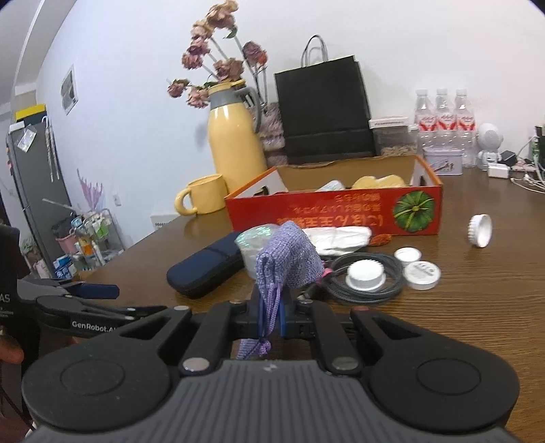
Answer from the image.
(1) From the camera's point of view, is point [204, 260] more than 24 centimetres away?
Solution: Yep.
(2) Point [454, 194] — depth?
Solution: 41 centimetres.
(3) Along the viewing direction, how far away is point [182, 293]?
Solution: 29 centimetres.
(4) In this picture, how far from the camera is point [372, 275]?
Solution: 24 centimetres.
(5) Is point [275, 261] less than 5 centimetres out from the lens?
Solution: Nope.
